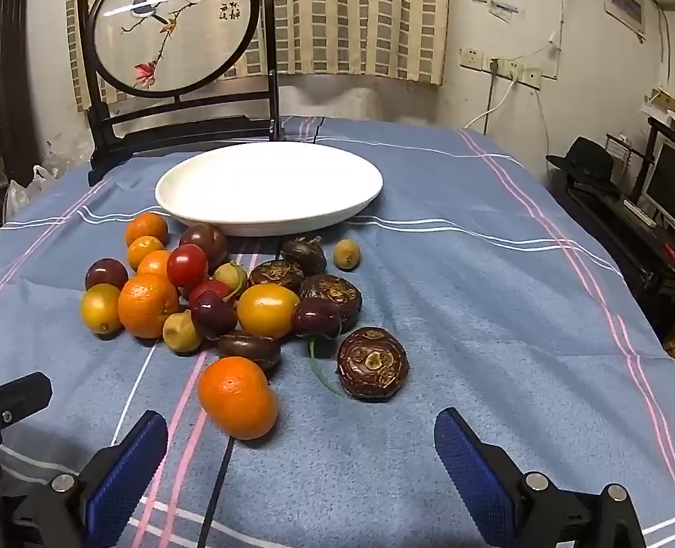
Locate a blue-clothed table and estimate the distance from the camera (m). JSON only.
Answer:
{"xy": [463, 330], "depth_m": 0.221}

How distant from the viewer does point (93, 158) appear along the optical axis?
464 mm

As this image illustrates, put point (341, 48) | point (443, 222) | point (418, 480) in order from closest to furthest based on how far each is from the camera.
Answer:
point (418, 480)
point (443, 222)
point (341, 48)

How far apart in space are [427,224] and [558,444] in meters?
0.24

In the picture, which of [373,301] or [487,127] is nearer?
[373,301]

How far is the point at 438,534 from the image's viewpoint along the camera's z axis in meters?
0.12

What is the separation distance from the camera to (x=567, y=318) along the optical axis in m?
0.23

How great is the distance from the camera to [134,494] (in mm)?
64

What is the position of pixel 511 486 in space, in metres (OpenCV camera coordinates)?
(0.046, 0.050, 0.062)

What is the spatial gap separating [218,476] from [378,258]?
205 mm

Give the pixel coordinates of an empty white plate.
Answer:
(269, 211)

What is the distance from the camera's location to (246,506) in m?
0.12

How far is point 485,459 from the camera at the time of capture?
0.07 meters

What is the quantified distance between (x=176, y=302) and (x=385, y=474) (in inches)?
6.59

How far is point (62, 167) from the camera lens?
1.14m

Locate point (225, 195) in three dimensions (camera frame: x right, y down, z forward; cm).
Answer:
(-13.1, -9.6, 37.4)

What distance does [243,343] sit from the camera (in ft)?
0.56

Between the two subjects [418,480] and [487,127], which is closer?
[418,480]

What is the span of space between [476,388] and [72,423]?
0.828 feet
